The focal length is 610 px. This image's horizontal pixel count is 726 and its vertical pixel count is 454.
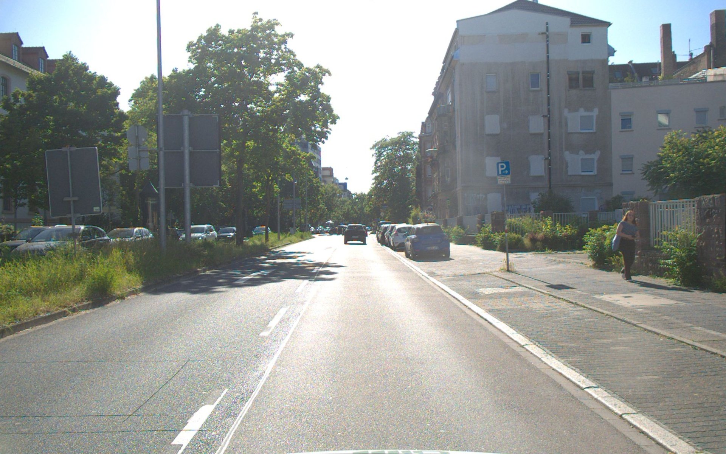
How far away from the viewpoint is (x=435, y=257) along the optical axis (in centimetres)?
2792

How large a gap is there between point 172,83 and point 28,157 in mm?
11506

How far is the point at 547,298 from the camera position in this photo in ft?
40.6

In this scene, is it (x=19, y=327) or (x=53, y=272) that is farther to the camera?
(x=53, y=272)

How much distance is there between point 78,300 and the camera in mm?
10793

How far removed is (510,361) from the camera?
7016mm

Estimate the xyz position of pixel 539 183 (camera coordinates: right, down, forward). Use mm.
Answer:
(15344, -3448, 54976)

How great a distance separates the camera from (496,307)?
1165 centimetres

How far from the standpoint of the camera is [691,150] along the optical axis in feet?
100.0

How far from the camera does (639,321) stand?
29.6 ft

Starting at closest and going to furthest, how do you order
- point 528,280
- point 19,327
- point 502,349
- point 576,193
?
point 502,349 → point 19,327 → point 528,280 → point 576,193

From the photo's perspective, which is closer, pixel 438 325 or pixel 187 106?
pixel 438 325

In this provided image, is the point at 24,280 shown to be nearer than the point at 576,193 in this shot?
Yes

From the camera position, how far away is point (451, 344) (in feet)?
26.5

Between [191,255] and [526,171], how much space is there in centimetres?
4095

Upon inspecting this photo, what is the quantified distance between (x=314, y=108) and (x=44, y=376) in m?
24.1

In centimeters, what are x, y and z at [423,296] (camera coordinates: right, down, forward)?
(120, 154, 1346)

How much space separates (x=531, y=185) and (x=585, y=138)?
635 cm

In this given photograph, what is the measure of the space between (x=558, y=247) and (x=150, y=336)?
76.6 ft

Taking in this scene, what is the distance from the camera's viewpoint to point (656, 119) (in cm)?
5402

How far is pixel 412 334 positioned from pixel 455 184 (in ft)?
172

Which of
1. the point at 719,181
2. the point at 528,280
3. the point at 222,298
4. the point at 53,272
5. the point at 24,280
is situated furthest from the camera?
the point at 719,181

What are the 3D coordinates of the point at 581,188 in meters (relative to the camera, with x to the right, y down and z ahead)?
(19.10, -2.95, 54.87)
